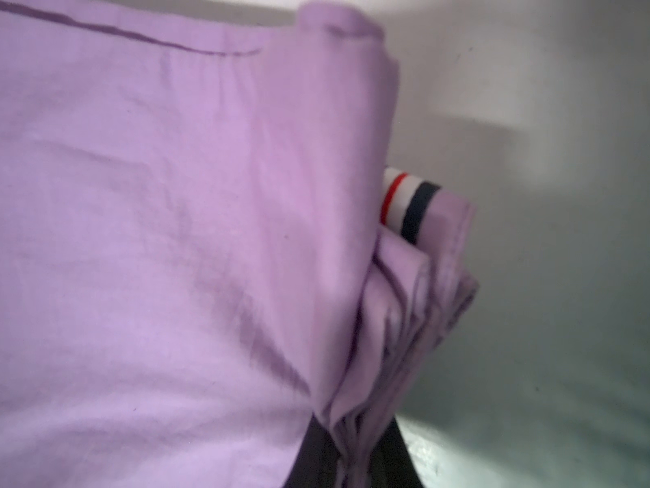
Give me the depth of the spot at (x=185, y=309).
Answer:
Approx. 0.097 m
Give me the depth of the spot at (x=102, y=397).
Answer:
Approx. 0.108 m
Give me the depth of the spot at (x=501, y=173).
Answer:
Approx. 0.084 m
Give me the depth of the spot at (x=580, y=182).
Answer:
Approx. 0.078 m
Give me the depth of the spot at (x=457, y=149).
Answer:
Approx. 0.087 m
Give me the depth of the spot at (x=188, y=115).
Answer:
Approx. 0.094 m
